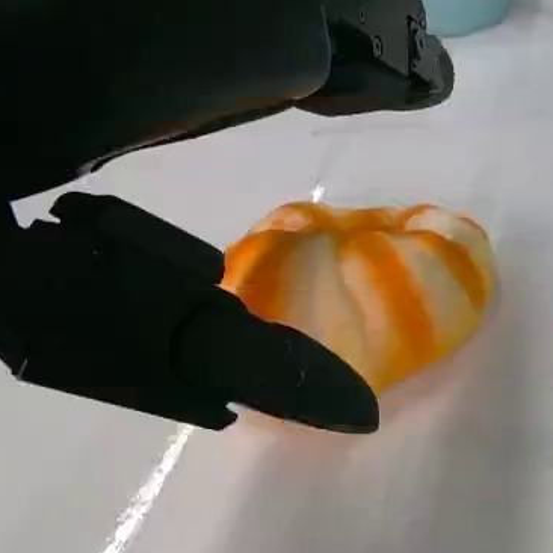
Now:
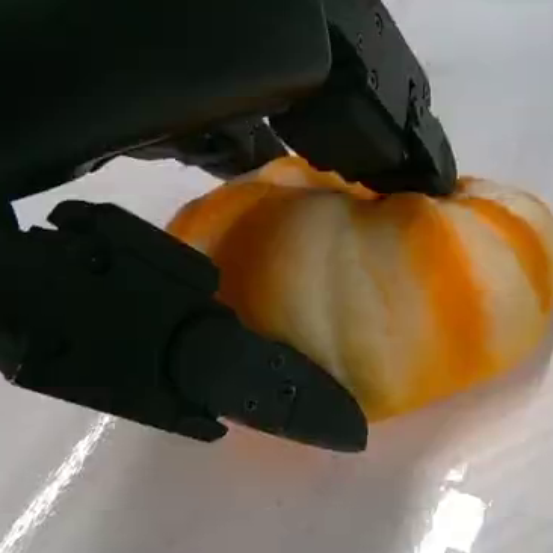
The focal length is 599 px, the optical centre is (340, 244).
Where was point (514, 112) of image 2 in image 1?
[470, 151]
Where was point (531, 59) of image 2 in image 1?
[483, 106]
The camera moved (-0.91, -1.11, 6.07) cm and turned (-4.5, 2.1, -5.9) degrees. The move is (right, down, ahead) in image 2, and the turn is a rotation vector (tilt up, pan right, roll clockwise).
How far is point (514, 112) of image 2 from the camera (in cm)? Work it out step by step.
In image 1: (470, 151)
Lens distortion: small
With the camera's turn undone = (470, 151) rotated by (4.5, -2.1, 5.9) degrees = (460, 116)
Shift in x = 460 - 514 = -54 px
Pixels from centre = 460 - 340 = 120 px
Depth = (focal length * move right - pixels from centre * move ahead) / shift = (599 * (-0.91) - 120 * 6.07) / (-54) = (-545.09 - 728.4) / (-54) = -1273.49 / (-54) = 23.6 cm
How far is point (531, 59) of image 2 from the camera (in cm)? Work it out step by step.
In image 1: (483, 106)
Lens distortion: small
With the camera's turn undone = (483, 106) rotated by (4.5, -2.1, 5.9) degrees = (479, 72)
Shift in x = 479 - 531 = -52 px
Pixels from centre = 479 - 340 = 139 px
Depth = (focal length * move right - pixels from centre * move ahead) / shift = (599 * (-0.91) - 139 * 6.07) / (-52) = (-545.09 - 843.73) / (-52) = -1388.82 / (-52) = 26.7 cm
